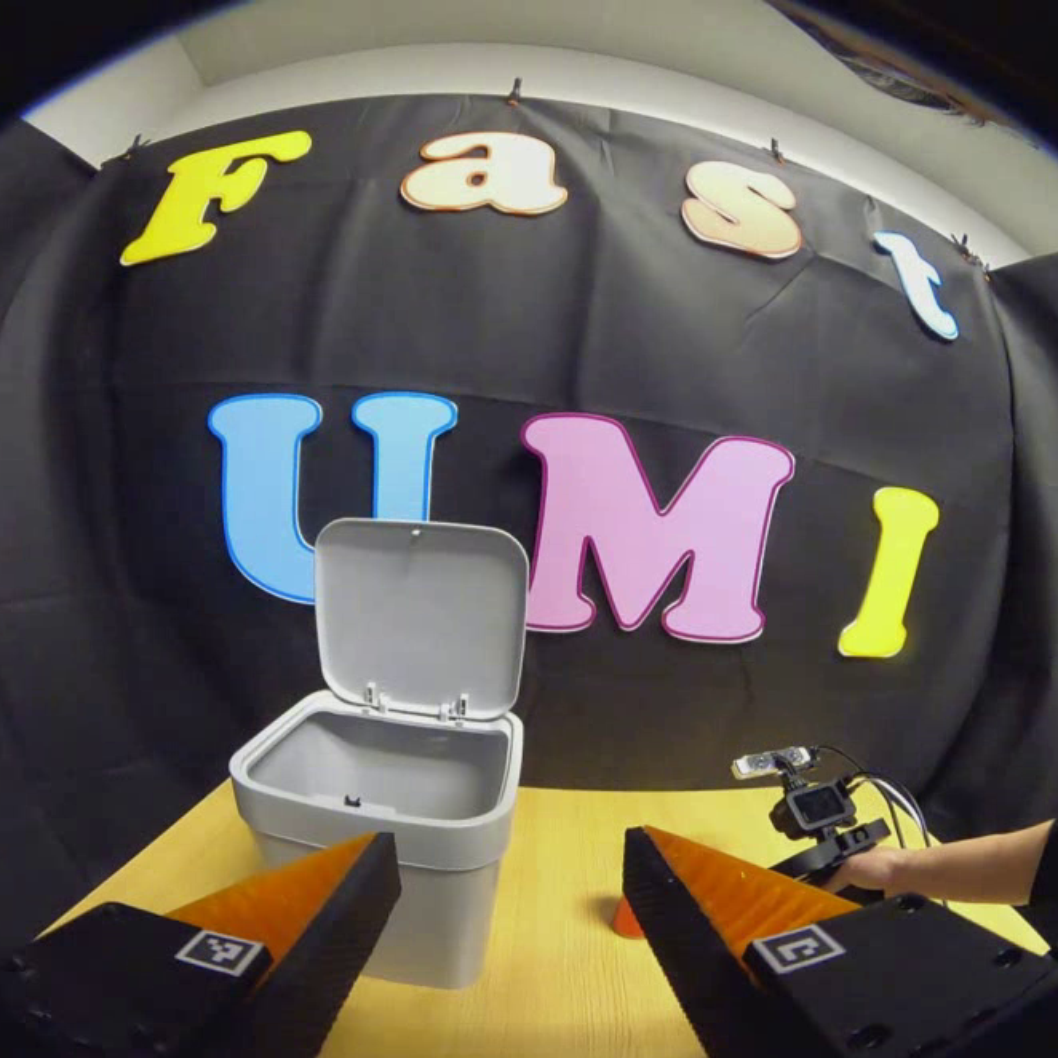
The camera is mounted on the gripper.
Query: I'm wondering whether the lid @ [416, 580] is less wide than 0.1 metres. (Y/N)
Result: N.
